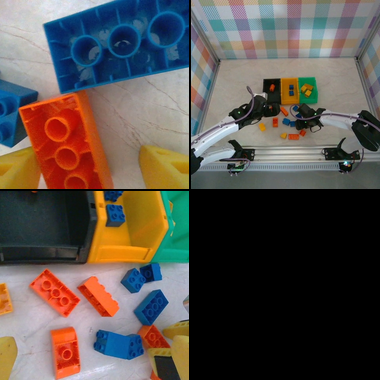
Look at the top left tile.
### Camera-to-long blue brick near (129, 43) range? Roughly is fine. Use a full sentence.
The estimated depth of the long blue brick near (129, 43) from the camera is 3 inches.

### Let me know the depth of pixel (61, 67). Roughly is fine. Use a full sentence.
The camera is separated from pixel (61, 67) by 3 inches.

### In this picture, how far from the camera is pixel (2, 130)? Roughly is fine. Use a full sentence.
Pixel (2, 130) has a depth from the camera of 3 inches.

